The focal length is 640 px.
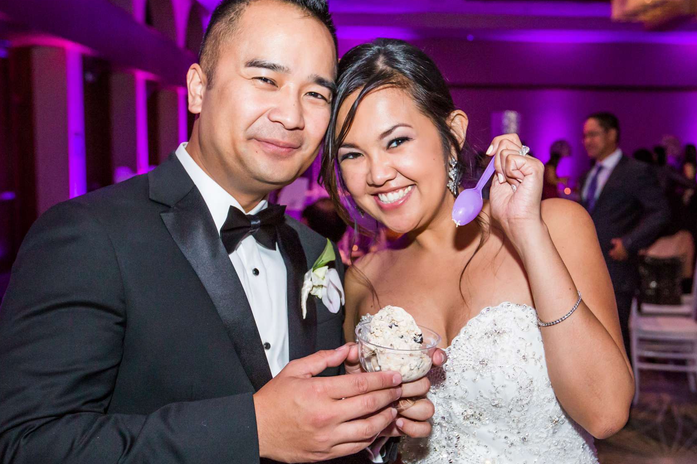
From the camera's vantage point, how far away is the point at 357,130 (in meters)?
1.60

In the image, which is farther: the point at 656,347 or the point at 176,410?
the point at 656,347

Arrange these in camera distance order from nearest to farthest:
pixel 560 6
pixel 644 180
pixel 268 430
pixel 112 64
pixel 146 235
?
pixel 268 430, pixel 146 235, pixel 644 180, pixel 112 64, pixel 560 6

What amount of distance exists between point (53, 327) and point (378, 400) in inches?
21.1

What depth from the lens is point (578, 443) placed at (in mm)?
1630

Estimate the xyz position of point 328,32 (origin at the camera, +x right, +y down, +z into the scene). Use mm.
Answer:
(-42, -444, 1449)

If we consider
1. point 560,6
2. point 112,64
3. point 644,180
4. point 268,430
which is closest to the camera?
point 268,430

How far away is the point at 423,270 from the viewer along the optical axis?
1828 millimetres

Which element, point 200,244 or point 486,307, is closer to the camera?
point 200,244

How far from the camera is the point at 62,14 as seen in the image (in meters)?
6.73

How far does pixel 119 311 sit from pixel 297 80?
0.58 meters

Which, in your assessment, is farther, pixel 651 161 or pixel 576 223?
pixel 651 161

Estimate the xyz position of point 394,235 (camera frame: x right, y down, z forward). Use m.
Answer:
(0.16, 0.01, 2.20)

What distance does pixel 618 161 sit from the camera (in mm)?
4861

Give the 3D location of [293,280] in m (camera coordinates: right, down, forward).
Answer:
(-0.12, 0.11, 1.47)

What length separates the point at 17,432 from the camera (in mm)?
1032

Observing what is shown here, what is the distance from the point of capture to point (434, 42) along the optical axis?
13311mm

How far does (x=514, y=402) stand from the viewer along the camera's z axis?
4.98 feet

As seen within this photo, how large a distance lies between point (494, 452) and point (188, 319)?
880 millimetres

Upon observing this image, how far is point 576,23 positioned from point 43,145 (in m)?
9.94

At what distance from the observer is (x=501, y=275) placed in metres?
1.70

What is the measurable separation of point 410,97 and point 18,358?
1048 mm

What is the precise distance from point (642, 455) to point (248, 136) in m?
3.87
